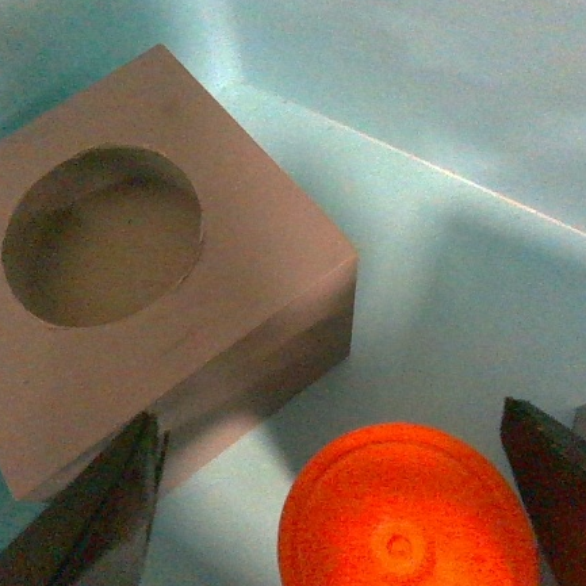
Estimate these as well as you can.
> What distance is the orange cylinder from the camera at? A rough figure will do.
9 centimetres
